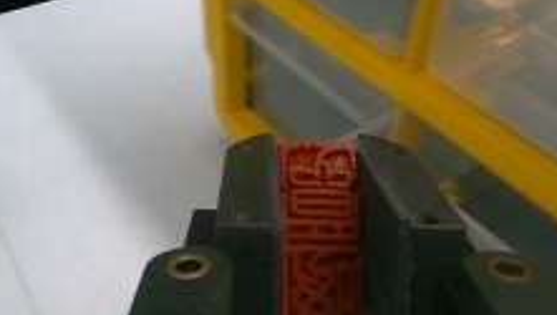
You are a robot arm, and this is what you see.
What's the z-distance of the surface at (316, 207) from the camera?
Approximately 96 millimetres
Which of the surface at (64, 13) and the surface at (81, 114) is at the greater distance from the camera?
The surface at (64, 13)
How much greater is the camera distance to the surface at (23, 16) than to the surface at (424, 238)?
Approximately 386 millimetres
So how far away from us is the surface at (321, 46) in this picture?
Approximately 239 millimetres
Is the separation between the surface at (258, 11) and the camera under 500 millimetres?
Yes
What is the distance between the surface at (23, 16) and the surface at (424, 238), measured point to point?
Approximately 471 millimetres
